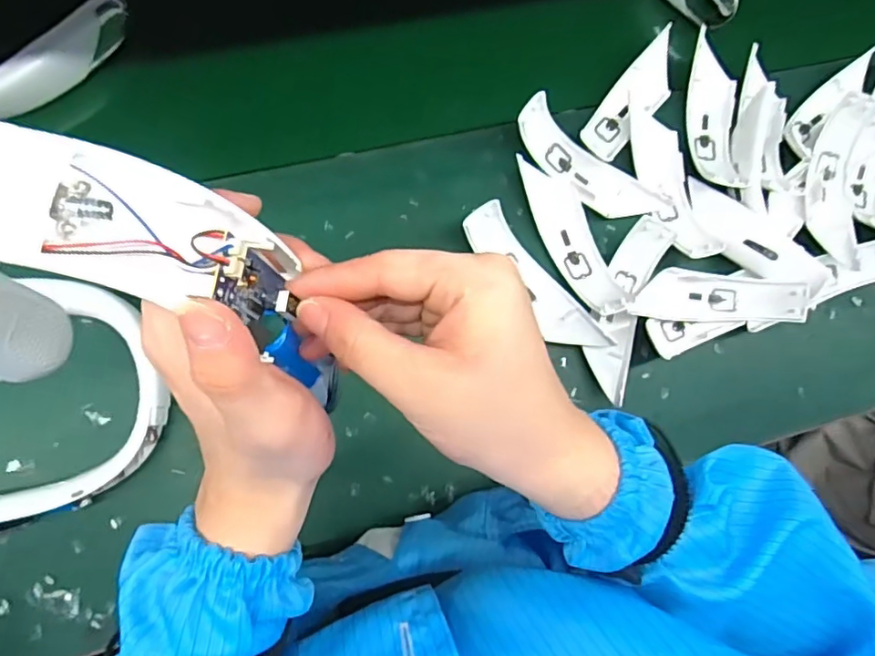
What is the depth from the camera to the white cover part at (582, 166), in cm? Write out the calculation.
Edges: (531, 97), (671, 219)
Physical span across the view ≈ 18.7 cm
Span in the image = √((671 − 531)² + (219 − 97)²) = 186 px
Focal length ≈ 580 px
Distance = focal length × physical span ÷ span in the image = 580 × 18.7 ÷ 186 = 58.3 cm
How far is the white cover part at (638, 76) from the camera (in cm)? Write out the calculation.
Edges: (669, 41), (581, 140)
Physical span across the view ≈ 13.9 cm
Span in the image = √((669 − 581)² + (140 − 41)²) = 132 px
Distance = focal length × physical span ÷ span in the image = 580 × 13.9 ÷ 132 = 61.1 cm
